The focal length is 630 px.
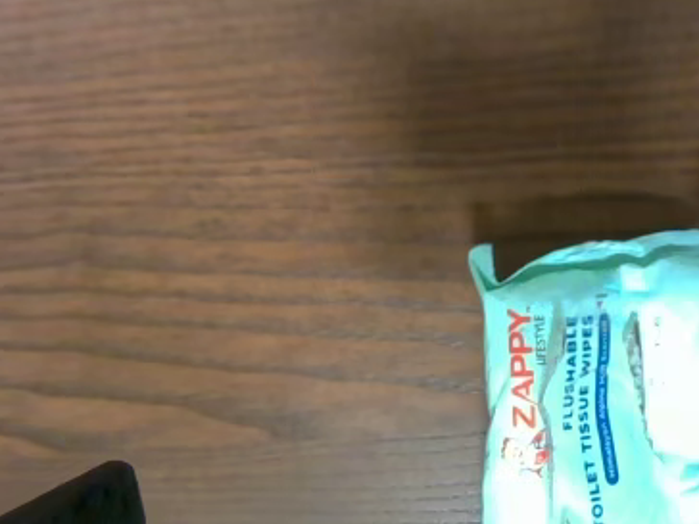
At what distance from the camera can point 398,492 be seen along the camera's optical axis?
21.2 cm

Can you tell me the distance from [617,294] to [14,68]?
24.3 centimetres

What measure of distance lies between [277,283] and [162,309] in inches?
1.79

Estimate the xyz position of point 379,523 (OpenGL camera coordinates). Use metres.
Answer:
(0.011, -0.090, -0.213)

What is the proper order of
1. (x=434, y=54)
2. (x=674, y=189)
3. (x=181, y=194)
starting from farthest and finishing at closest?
(x=181, y=194) → (x=434, y=54) → (x=674, y=189)

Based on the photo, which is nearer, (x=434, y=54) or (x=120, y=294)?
(x=434, y=54)

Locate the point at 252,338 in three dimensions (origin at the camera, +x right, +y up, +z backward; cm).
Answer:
(-3.4, -2.8, -23.1)

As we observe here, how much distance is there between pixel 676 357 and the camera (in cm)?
16.7

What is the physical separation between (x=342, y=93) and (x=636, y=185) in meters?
0.108

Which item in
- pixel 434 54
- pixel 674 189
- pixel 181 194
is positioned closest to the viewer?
pixel 674 189

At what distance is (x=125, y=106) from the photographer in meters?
0.252

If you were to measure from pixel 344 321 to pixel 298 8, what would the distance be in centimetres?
11.6

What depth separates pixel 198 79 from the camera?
0.245 metres

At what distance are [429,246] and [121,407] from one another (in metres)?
0.129

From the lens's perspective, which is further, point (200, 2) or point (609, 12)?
point (200, 2)

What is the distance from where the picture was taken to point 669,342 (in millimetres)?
168

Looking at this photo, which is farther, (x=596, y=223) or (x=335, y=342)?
(x=335, y=342)

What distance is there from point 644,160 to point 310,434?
0.490ft

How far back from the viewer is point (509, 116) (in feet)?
0.698

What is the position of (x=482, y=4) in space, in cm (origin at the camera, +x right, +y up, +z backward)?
(4.8, 9.1, -21.8)

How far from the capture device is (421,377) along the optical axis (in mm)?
214

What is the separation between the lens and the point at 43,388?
0.825 feet

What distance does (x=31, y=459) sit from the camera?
0.250 meters
